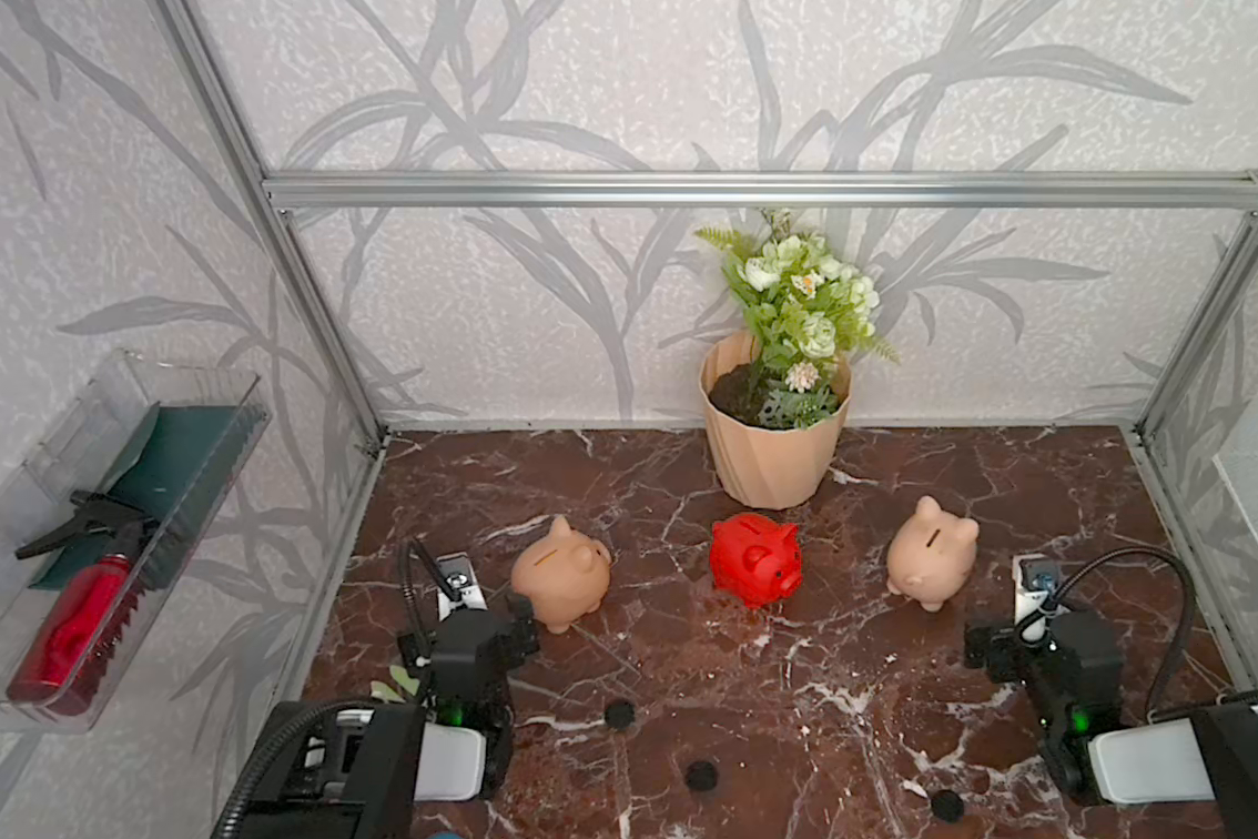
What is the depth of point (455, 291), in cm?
109.2
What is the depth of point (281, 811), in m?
0.48
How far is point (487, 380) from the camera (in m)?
1.21
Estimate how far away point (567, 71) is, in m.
0.88
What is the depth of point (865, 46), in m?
0.86
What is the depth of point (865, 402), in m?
1.24
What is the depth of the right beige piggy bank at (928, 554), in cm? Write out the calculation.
True size ≈ 10.1 cm
Edge pixels: (891, 532), (964, 575)
Apparent size = √((964 - 891)² + (575 - 532)²) = 85 px
Focal length ≈ 820 px
Depth = focal length · true size / apparent size = 820 · 10.1 / 85 = 97.4 cm
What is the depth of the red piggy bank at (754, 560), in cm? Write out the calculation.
True size ≈ 11.1 cm
Edge pixels: (708, 560), (801, 560)
Apparent size = 801 - 708 = 93 px
Depth = focal length · true size / apparent size = 820 · 11.1 / 93 = 97.9 cm
